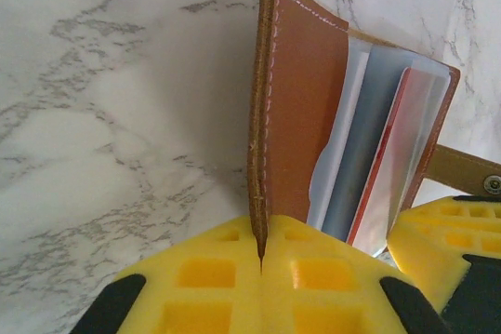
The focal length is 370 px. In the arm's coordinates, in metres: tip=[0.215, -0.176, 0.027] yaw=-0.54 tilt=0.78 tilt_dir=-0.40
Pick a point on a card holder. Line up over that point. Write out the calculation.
Card holder: pixel (301, 50)
Spot straight below the gripper: (216, 204)
Error right in the image ≈ 0.023 m
Error up in the image ≈ 0.044 m
Image right, in the arm's axes = (cos(yaw), sin(yaw)) = (cos(-0.54), sin(-0.54)) = (0.858, -0.514)
Image up, in the arm's axes = (-sin(yaw), cos(yaw)) = (0.514, 0.858)
Move = error right × image right + error up × image up = 0.023 × (0.858, -0.514) + 0.044 × (0.514, 0.858) = (0.042, 0.026) m
Goal = tip + move = (0.215, -0.176) + (0.042, 0.026) = (0.257, -0.150) m
Distance to move = √(0.042² + 0.026²) = 0.049 m
Already lined up (within 0.02 m)? 0.049 ≥ 0.02, so no
